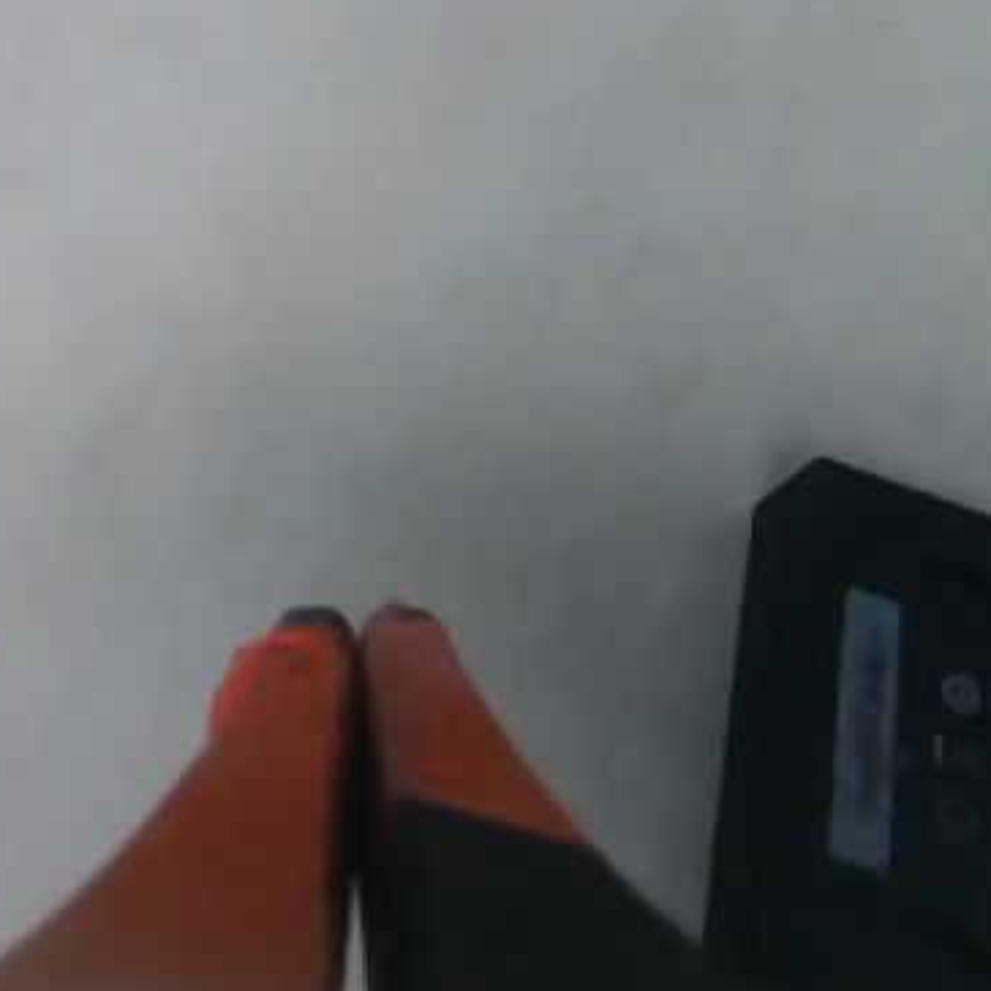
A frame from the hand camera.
[INFO] vertical end effector jog to the box @ <927, 766> in wrist frame: 5 cm down.
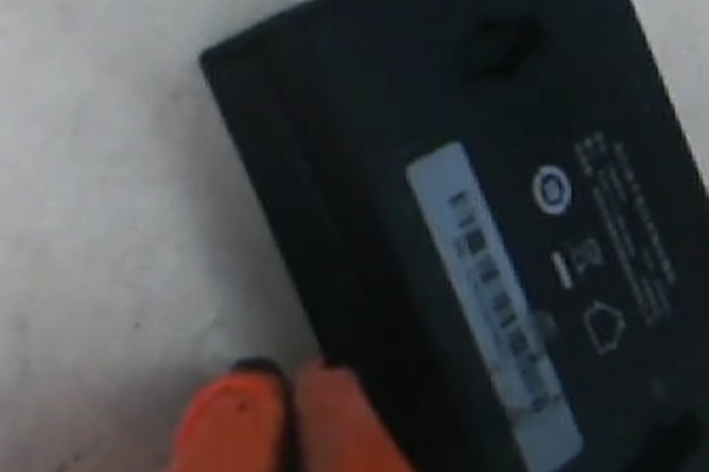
[INFO] vertical end effector jog to the black network box @ <604, 79> in wrist frame: 4 cm up.
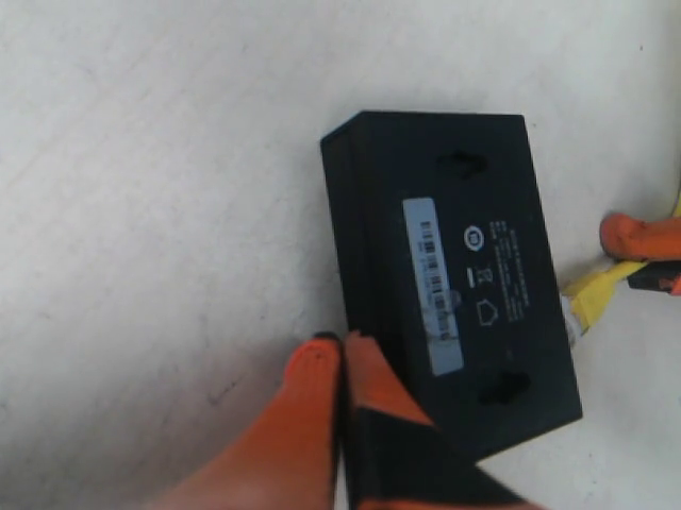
[INFO] vertical end effector jog to the black network box @ <372, 255> in wrist frame: 3 cm up.
